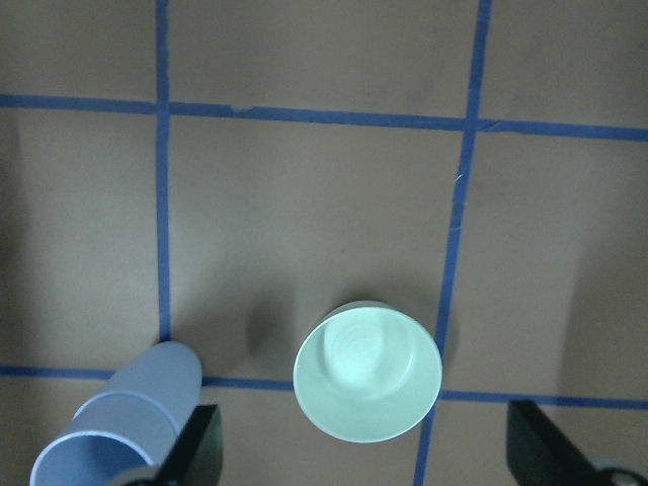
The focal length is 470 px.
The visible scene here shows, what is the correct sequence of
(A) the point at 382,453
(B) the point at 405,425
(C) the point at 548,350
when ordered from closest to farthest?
(B) the point at 405,425
(C) the point at 548,350
(A) the point at 382,453

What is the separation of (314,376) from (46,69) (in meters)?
0.331

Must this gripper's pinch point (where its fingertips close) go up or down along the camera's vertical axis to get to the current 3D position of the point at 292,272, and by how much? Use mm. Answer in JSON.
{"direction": "up", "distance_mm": 32}

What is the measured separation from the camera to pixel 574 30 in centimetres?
35.6

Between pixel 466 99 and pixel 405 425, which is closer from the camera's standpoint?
pixel 466 99

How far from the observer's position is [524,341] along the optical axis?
0.419 meters

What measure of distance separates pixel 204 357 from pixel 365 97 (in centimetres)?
26.5

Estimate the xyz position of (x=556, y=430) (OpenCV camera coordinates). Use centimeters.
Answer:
(6.0, 4.9, 12.3)

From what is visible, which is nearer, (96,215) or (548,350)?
(96,215)

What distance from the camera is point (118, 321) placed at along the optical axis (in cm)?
41.8

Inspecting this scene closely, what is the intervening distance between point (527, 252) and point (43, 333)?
431 mm

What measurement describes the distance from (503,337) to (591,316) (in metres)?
0.078

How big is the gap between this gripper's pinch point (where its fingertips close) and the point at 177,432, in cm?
21.2

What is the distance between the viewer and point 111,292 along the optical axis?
1.350 feet

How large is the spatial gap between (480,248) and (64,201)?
1.151ft

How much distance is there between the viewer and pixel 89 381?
432 millimetres

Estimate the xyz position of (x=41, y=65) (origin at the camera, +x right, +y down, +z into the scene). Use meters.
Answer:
(-0.223, -0.139, 0.366)

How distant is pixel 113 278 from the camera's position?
40.8 cm

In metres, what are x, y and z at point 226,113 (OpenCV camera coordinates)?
(-0.079, -0.103, 0.374)

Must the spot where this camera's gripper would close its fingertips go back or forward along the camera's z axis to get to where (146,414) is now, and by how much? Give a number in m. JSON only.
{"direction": "forward", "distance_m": 0.150}

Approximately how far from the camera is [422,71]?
1.197 feet

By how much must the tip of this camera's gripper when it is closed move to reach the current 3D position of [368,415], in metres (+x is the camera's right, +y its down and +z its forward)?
(0.025, 0.094, 0.253)

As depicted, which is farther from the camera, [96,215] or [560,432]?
[96,215]

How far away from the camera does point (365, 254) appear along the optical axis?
1.315 feet

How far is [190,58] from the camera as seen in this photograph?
14.33 inches

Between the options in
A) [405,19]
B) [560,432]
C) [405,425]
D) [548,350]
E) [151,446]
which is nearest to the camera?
[560,432]

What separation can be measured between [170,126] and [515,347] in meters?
0.351
